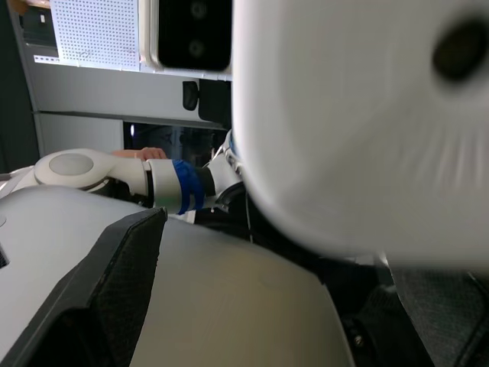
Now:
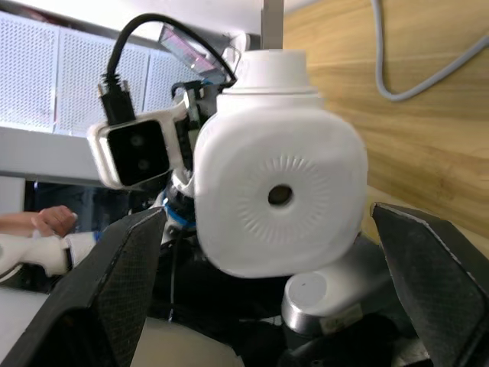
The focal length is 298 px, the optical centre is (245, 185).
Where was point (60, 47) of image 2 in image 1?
out of view
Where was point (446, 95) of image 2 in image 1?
out of view
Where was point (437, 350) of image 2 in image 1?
on the gripper
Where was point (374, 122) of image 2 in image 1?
out of view
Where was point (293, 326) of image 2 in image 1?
[389, 262]
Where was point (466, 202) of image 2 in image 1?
out of view
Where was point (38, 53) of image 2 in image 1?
out of view
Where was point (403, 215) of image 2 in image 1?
on the gripper
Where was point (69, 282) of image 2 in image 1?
on the gripper
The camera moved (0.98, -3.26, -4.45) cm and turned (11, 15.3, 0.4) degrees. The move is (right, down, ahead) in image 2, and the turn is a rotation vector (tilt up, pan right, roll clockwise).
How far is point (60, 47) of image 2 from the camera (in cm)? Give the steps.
Same point in image 1: out of view, so can't triangulate
Depth by eye ≈ 112.4 cm
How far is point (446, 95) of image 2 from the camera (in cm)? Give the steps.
Same point in image 1: out of view, so can't triangulate
Depth by eye ≈ 26.6 cm
